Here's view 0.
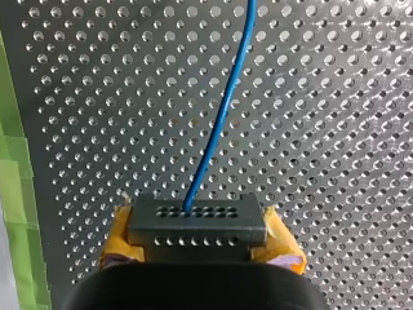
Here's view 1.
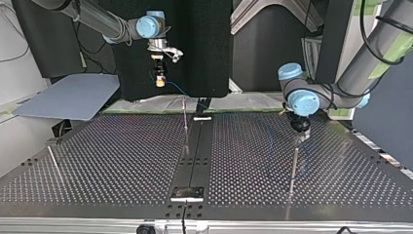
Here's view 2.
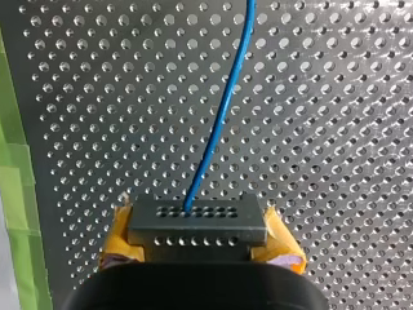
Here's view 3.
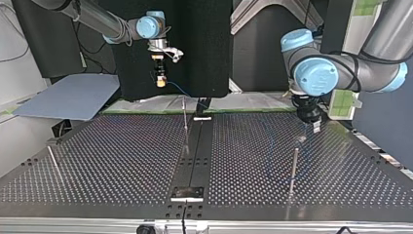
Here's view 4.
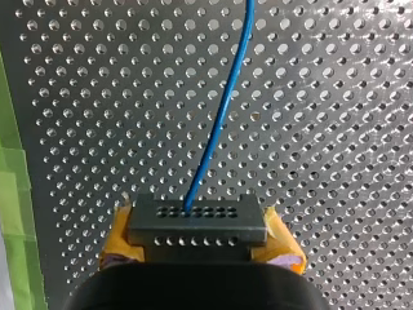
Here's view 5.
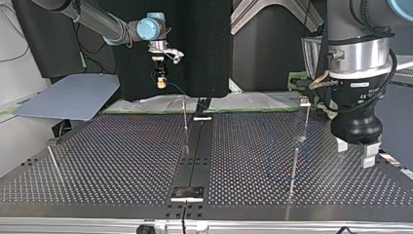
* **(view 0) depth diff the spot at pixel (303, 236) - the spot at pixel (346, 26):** 9.2 cm
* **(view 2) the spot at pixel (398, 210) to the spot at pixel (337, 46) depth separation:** 6.2 cm
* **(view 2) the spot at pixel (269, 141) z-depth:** 38.3 cm
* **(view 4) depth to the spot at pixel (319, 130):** 36.8 cm
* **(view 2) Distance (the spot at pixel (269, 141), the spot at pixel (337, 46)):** 10.3 cm
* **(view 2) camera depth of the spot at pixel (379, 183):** 39.5 cm
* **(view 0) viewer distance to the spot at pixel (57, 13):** 34.2 cm
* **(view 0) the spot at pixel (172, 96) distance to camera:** 36.8 cm
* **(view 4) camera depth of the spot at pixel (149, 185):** 40.1 cm
